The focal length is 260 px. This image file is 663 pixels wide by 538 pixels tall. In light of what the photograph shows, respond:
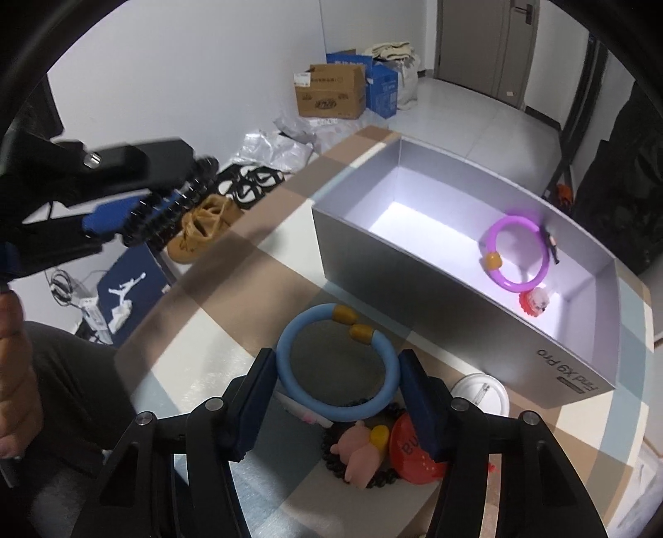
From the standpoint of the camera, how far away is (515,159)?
94.4cm

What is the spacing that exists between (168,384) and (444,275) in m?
0.177

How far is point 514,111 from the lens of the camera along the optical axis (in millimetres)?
1320

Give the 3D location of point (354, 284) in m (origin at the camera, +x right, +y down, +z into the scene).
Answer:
(0.009, -0.002, 0.149)

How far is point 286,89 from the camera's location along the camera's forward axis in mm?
834

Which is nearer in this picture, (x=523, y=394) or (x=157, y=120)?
(x=523, y=394)

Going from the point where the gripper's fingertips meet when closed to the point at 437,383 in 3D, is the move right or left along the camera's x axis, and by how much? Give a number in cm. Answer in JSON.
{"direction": "right", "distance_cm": 3.5}

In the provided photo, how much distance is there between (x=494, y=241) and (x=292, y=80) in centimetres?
112.5

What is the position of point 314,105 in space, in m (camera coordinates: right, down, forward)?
(-0.097, -0.753, 0.857)

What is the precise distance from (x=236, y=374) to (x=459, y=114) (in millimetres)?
1738

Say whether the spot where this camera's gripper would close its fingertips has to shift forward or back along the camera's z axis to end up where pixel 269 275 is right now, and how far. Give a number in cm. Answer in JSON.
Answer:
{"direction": "forward", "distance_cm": 4.5}

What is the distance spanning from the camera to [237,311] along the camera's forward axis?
0.530 ft

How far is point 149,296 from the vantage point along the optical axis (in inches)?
21.56

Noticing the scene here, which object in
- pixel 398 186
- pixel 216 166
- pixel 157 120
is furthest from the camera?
pixel 157 120

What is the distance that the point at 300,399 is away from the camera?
102 millimetres

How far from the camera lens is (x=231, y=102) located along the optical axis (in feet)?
2.287

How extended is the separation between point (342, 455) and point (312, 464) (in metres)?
0.026

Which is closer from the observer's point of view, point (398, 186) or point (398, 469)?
point (398, 469)

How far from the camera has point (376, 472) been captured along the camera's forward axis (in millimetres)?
105

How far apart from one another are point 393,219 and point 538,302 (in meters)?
0.127

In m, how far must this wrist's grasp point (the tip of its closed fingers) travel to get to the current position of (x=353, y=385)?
0.020

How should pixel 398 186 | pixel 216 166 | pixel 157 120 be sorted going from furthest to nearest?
pixel 157 120
pixel 398 186
pixel 216 166

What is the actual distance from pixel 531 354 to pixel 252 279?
0.572 feet

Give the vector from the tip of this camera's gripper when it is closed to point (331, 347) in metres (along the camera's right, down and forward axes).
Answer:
(-0.005, -0.001, 0.018)

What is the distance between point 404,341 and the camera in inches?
5.74

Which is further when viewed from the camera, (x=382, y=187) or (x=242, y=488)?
(x=382, y=187)

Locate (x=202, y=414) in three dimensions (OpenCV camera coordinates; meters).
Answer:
(-0.044, 0.041, 0.066)
